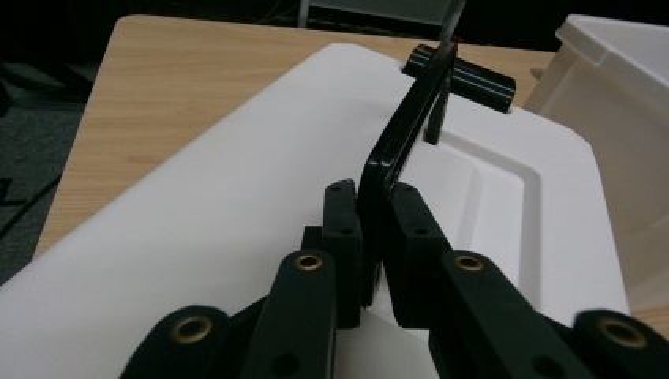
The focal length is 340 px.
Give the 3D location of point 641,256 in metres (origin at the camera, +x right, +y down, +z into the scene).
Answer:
(0.180, 0.039, 0.200)

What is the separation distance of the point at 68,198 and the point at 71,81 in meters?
1.148

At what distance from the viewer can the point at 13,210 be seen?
86.2cm

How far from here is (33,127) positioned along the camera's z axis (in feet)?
3.436

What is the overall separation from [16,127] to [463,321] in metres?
1.403

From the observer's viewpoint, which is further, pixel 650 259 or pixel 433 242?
pixel 650 259

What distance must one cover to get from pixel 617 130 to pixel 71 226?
0.331 m

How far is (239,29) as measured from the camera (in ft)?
1.324

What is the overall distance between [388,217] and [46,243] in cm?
20.2

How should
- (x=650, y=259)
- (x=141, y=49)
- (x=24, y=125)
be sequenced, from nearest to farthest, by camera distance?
(x=650, y=259) → (x=141, y=49) → (x=24, y=125)

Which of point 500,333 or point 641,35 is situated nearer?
point 500,333

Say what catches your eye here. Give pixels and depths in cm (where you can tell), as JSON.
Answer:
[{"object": "black handle", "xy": [403, 135]}, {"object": "open white bin", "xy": [624, 119], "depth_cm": 20.1}, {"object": "white lid", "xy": [237, 196]}]

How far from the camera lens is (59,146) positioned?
1021mm

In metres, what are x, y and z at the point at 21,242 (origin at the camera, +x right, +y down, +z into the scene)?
(-0.751, 0.126, 0.815)

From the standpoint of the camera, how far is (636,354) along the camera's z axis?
0.049m

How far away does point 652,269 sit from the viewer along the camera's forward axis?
0.196m

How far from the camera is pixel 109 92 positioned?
284 millimetres

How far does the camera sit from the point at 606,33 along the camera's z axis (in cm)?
25.8
